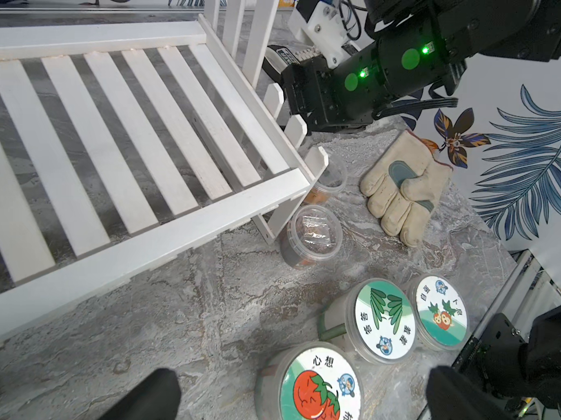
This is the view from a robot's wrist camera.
<question>How far ahead of the fingertips is the tomato-lidded jar near [312, 397], measured along the gripper's pointing direction (inches)? Tell me briefly.</question>
<answer>Still 3.3 inches.</answer>
<question>lateral delta fingertips to the tomato-lidded jar near [312, 397]
[inches] Tell me briefly.</question>
<answer>0.3 inches right, approximately.</answer>
